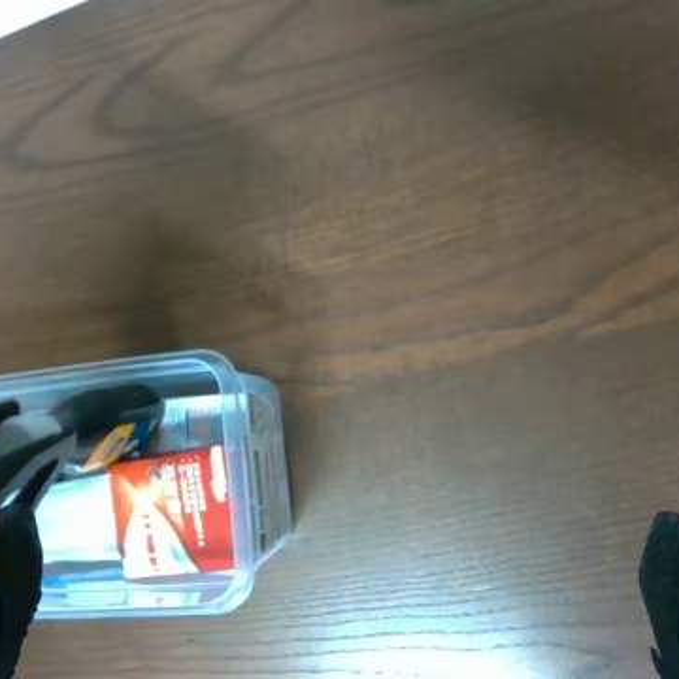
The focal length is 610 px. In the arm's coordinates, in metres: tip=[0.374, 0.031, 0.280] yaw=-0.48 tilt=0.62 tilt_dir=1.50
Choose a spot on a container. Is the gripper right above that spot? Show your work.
Container: at (112, 578)
Spot straight below the gripper: (472, 456)
Error right in the image ≈ -0.202 m
Error up in the image ≈ -0.071 m
Image right, in the arm's axes = (cos(yaw), sin(yaw)) = (cos(-0.48), sin(-0.48)) = (0.887, -0.462)
Image up, in the arm's axes = (-sin(yaw), cos(yaw)) = (0.462, 0.887)
Move = error right × image right + error up × image up = -0.202 × (0.887, -0.462) + (-0.071) × (0.462, 0.887) = (-0.212, 0.030) m
Goal = tip + move = (0.374, 0.031) + (-0.212, 0.030) = (0.162, 0.061) m
Length of the move = √((-0.212)² + 0.030²) = 0.214 m
Lined up (within 0.02 m)? 0.214 ≥ 0.02, so no
